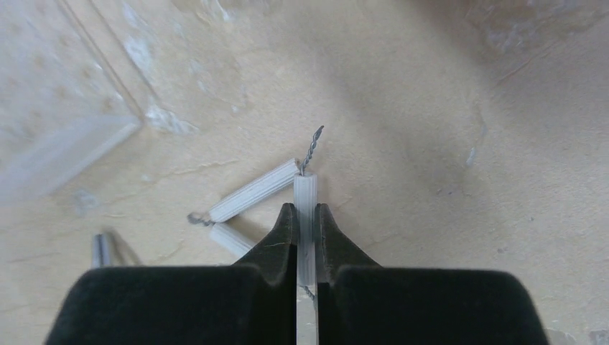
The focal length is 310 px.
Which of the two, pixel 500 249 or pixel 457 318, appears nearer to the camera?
pixel 457 318

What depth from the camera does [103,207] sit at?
17.8 centimetres

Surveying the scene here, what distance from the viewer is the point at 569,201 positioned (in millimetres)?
156

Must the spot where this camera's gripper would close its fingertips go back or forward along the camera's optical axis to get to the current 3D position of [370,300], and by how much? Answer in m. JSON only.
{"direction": "back", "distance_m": 0.117}

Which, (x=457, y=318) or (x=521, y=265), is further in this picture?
(x=521, y=265)

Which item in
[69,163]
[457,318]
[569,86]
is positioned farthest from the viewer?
[69,163]

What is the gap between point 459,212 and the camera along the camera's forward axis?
16.2 cm

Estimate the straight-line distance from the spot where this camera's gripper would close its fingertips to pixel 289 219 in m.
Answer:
0.032

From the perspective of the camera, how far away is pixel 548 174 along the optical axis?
0.155 metres

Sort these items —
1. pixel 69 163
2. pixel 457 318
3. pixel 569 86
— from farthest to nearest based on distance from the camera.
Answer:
1. pixel 69 163
2. pixel 569 86
3. pixel 457 318

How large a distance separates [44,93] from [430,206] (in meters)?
0.217

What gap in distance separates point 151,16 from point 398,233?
0.559 ft

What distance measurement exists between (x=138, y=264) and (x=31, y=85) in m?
0.116

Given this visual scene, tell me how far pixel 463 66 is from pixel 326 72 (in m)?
0.066

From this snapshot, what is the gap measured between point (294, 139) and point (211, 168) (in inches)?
1.89

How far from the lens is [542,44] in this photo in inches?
5.70

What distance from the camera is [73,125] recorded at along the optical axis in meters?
0.170

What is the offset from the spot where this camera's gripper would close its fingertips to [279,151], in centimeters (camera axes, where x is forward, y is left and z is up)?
(1.4, 1.4, 2.9)

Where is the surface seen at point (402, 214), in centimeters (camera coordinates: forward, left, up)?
(16.4, -4.9, -1.9)

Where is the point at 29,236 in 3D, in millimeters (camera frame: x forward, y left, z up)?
(185, 168, -35)

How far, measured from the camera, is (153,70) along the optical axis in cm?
16.2

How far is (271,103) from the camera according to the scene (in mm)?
160

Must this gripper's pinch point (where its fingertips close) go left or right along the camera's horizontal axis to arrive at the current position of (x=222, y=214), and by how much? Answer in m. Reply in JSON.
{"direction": "left", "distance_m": 0.046}

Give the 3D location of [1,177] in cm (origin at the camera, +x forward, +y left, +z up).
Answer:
(18.0, 18.0, 0.0)

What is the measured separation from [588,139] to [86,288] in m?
0.201

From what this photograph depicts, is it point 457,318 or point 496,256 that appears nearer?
point 457,318

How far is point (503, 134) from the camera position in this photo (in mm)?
153
